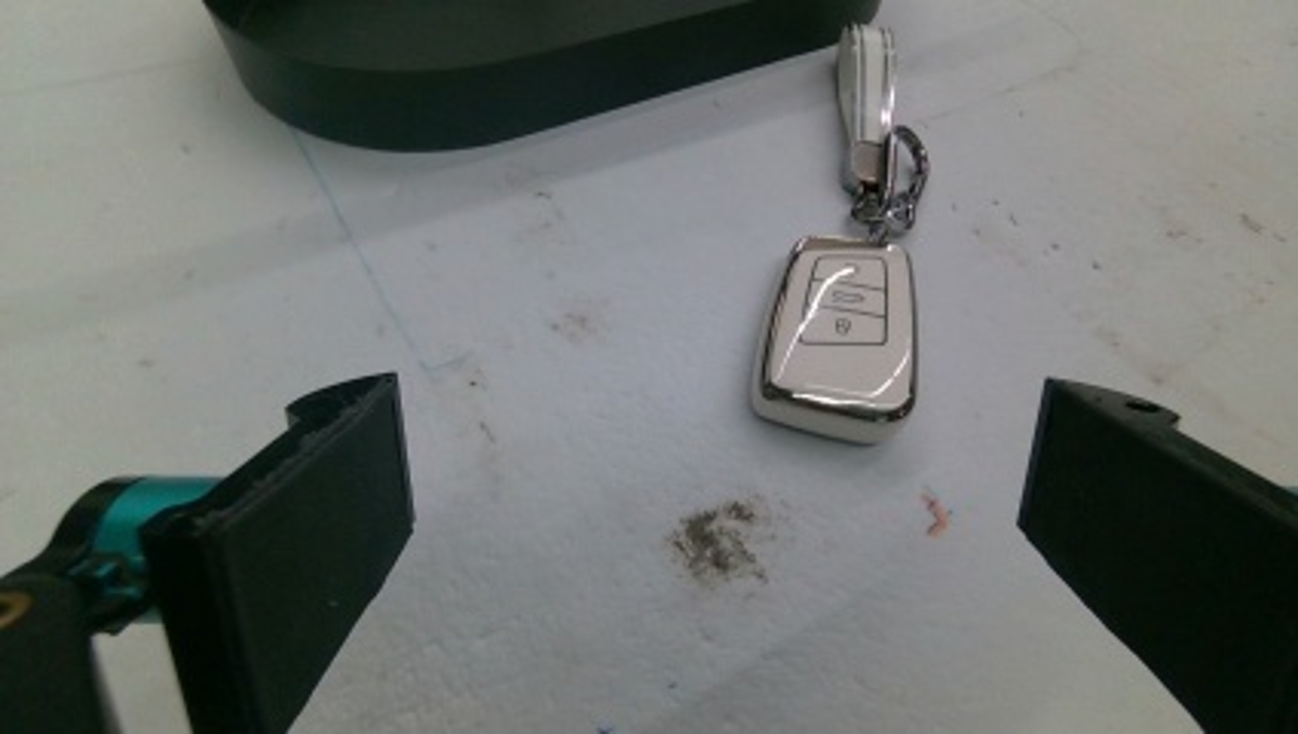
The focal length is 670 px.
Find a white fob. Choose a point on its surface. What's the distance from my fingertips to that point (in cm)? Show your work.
Where the fingertips would meet: pixel (706, 411), depth ~ 11.4 cm
White fob: pixel (837, 350), depth ~ 17.6 cm
Forward = object depth - fingertip depth = 17.6 - 11.4 = 6.2 cm
Right of the fingertips ~ 4.0 cm
Down from the fingertips ~ -1.2 cm
Distance = sqrt(forward**2 + right**2 + down**2) = sqrt(6.2**2 + 4.0**2 + (-1.2)**2) = 7.5 cm
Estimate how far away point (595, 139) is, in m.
0.242
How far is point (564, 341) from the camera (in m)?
0.190
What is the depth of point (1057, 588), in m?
0.160
